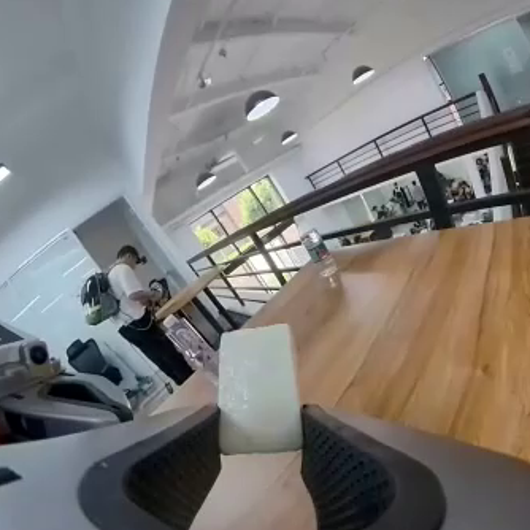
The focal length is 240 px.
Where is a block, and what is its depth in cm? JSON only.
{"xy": [257, 370], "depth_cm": 10.6}
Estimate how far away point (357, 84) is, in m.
4.060
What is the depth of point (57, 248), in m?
2.534
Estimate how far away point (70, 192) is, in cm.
247.0
